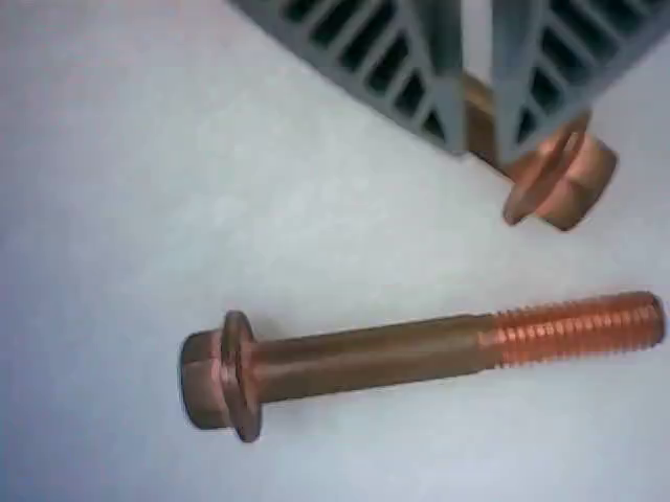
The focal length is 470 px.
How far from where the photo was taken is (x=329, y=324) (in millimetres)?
177

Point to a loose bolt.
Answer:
(419, 351)
